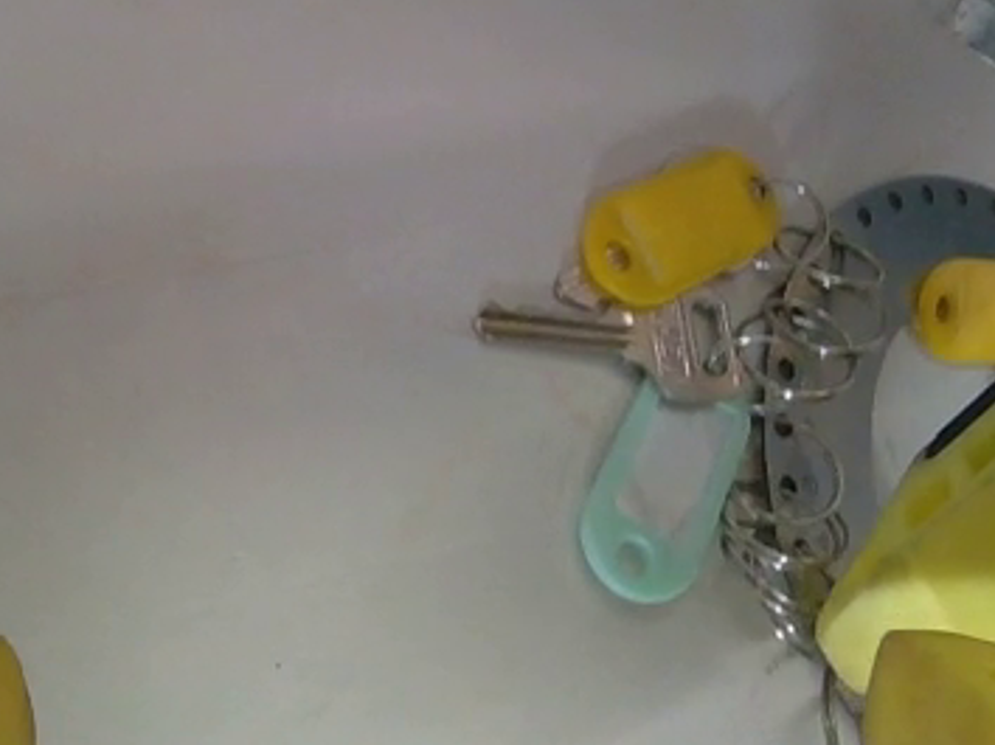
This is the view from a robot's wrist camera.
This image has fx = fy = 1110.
Query: What's the lateral misalignment of the green tag @ (661, 493) relative to the jaws? Give it in mm. Answer in a sentence.
Result: To be in line with the green tag @ (661, 493), the fingertips should slide 38 millimetres to the right.
Query: how far till the fingertips are even with the green tag @ (661, 493)
Give it in mm. Answer in a sentence.
Result: The forward offset of the green tag @ (661, 493) from the gripper's fingertips along the tool axis is 89 millimetres.
Query: teleop check: sideways distance from claw to the yellow tag @ (675, 226)? Give it in mm. Answer in a sentence.
Result: The left-right offset of the yellow tag @ (675, 226) with respect to the end effector is 43 millimetres to the right.
